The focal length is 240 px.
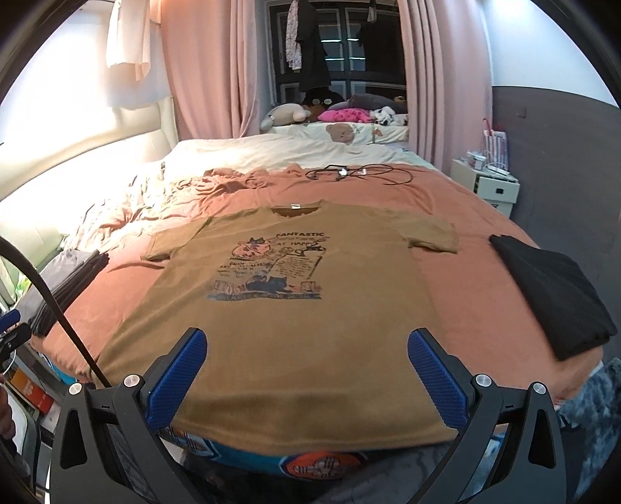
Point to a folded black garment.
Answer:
[551,295]

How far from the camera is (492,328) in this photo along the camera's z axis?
0.991 ft

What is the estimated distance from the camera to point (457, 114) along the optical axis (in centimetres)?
132.2

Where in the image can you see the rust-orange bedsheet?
(458,217)

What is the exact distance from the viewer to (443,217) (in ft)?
2.279

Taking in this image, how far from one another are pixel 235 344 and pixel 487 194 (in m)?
1.688

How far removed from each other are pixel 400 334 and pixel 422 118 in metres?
1.696

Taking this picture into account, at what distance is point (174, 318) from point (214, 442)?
215 mm

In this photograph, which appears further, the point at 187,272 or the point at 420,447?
the point at 187,272

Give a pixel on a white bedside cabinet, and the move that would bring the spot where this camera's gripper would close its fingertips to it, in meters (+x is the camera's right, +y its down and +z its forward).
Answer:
(491, 188), offset (1.214, -0.496, 1.113)

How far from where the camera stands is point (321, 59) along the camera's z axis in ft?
5.196

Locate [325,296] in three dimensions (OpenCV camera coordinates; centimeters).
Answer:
(3.0, 6.2, 39.8)

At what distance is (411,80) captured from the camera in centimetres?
128.9

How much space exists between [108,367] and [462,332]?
544 millimetres

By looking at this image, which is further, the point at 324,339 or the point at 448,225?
the point at 448,225

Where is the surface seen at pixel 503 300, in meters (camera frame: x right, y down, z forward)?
(0.372, 0.081, 0.354)

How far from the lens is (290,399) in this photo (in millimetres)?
246

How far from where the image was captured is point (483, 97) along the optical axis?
1.201 metres

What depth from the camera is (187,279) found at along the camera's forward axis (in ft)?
1.471

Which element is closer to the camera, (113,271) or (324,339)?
(324,339)
